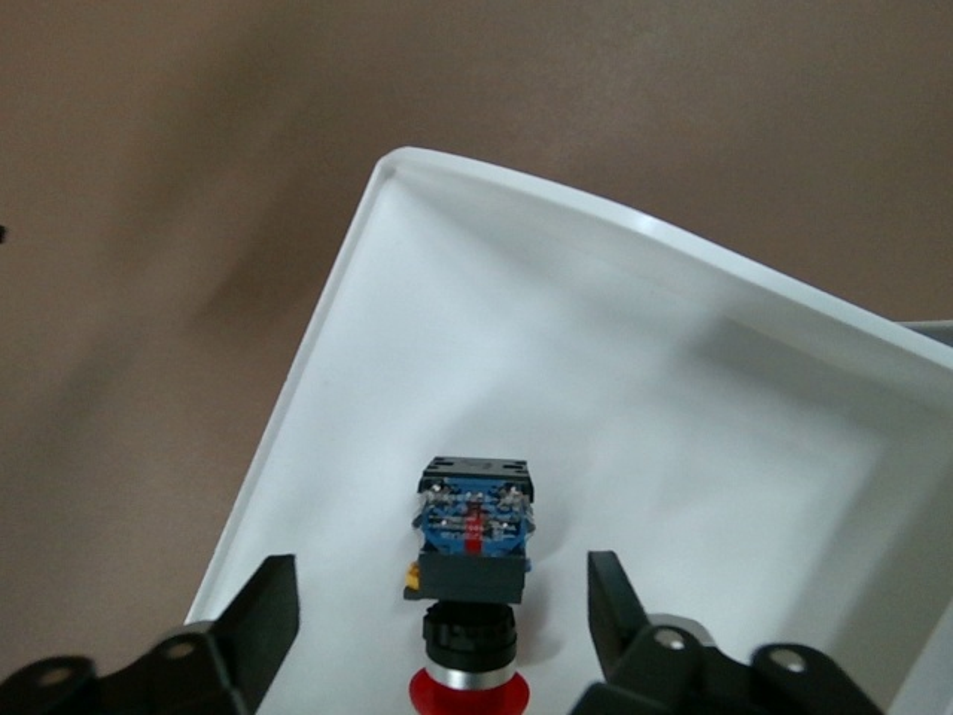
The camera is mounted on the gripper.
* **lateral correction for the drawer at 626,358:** right
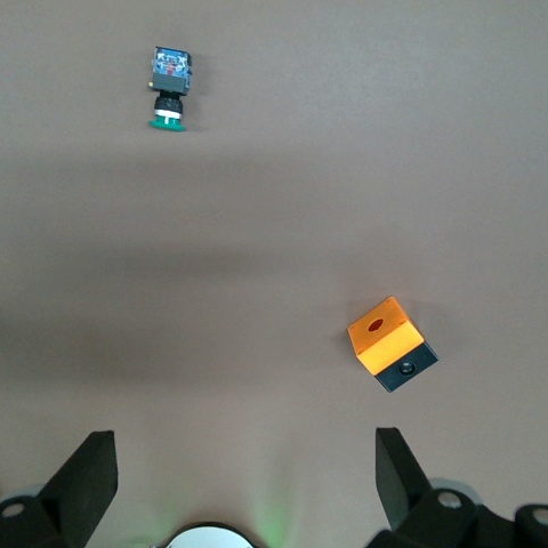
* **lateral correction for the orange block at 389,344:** right
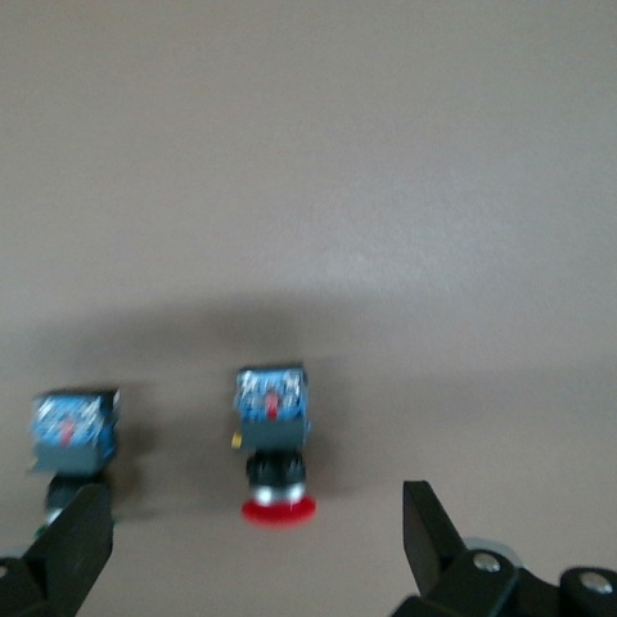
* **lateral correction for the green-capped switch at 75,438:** left
